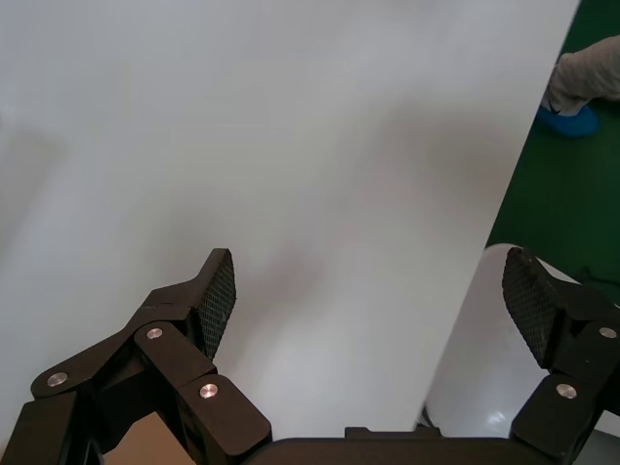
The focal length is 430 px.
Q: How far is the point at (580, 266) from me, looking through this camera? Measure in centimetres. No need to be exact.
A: It's about 139 cm away.
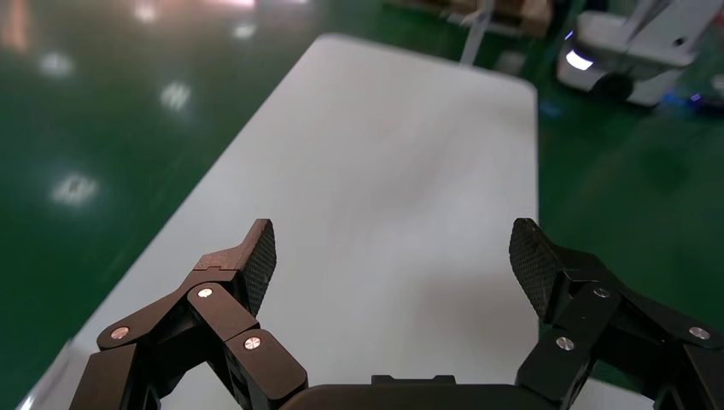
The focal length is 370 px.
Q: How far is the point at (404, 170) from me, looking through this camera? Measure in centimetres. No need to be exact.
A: It's about 71 cm away.
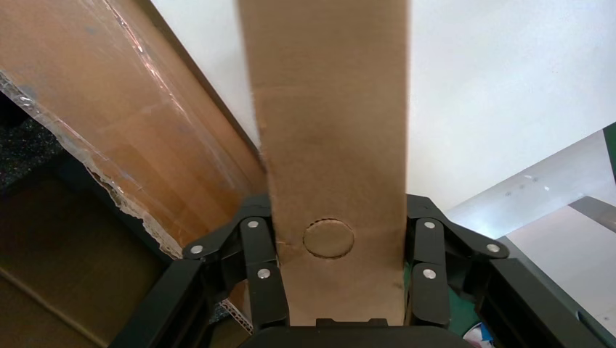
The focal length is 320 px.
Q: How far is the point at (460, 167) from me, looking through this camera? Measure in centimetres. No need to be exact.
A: It's about 38 cm away.
